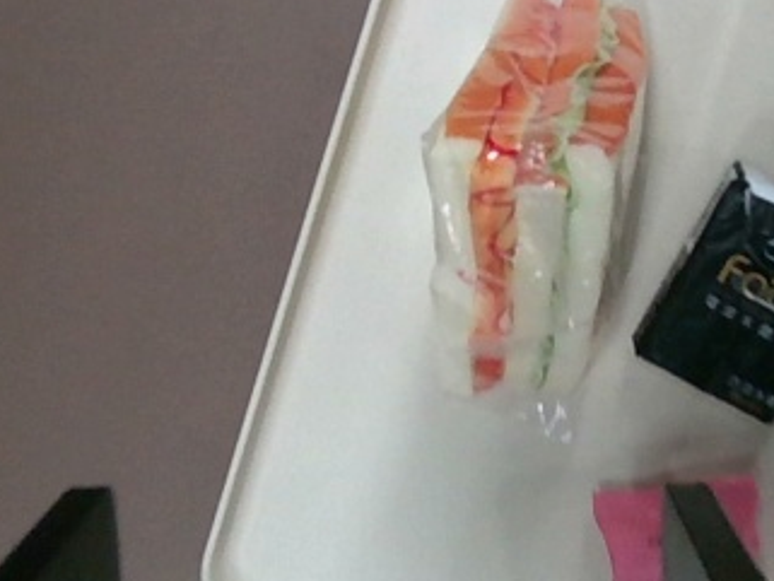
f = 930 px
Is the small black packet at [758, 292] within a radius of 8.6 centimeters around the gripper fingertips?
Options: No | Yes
No
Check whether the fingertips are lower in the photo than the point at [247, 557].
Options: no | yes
no
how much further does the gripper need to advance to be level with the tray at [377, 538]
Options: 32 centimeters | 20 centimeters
20 centimeters
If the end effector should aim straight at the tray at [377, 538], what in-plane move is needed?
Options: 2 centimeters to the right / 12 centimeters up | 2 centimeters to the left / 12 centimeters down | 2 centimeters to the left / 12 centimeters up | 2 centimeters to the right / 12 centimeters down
2 centimeters to the left / 12 centimeters down
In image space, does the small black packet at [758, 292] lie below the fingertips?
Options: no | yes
no
